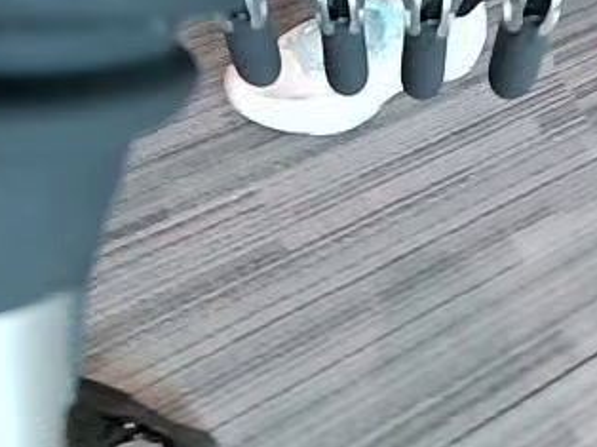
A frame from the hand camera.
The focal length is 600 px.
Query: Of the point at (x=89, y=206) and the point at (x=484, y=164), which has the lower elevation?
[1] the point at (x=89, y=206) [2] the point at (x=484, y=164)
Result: [2]
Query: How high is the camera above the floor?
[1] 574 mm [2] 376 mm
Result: [1]
